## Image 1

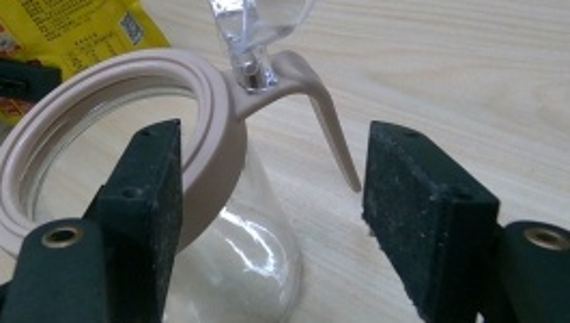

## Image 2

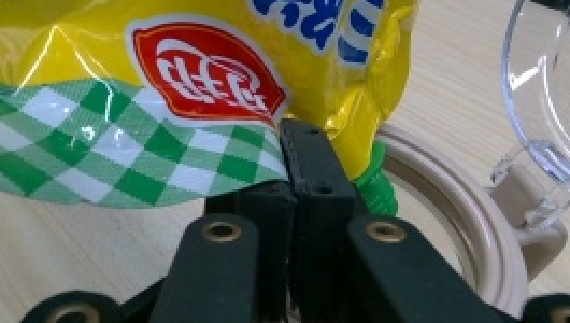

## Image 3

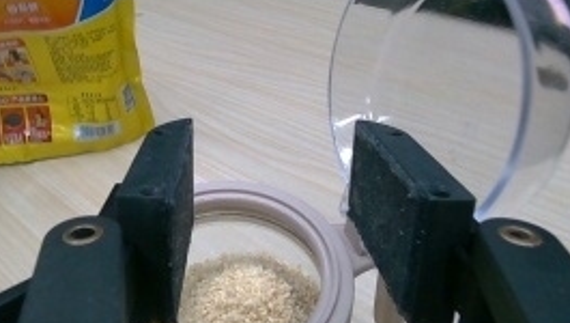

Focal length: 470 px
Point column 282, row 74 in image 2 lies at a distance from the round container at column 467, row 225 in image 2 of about 7.2 cm.
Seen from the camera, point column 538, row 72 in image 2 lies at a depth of 13.9 cm.
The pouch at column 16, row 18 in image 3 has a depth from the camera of 26.1 cm.
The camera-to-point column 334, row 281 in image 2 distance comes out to 8.1 cm.
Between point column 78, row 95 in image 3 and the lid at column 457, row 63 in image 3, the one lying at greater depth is point column 78, row 95 in image 3.
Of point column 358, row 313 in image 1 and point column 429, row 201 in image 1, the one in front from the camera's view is point column 429, row 201 in image 1.
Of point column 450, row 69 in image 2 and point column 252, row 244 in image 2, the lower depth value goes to point column 252, row 244 in image 2.
